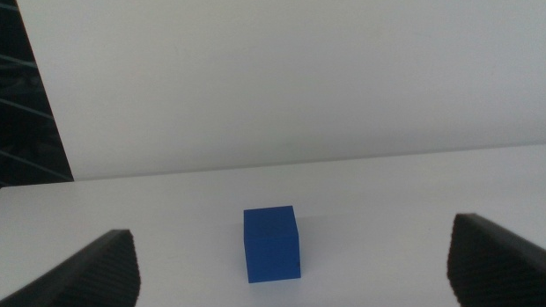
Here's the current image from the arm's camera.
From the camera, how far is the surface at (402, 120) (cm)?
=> roughly 62.3 cm
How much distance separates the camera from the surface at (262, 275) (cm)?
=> roughly 37.2 cm
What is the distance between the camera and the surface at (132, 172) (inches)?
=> roughly 24.6 in
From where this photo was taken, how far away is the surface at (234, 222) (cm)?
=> roughly 46.5 cm
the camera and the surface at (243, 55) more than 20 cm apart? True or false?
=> true
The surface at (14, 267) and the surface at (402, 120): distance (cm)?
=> roughly 54.0 cm
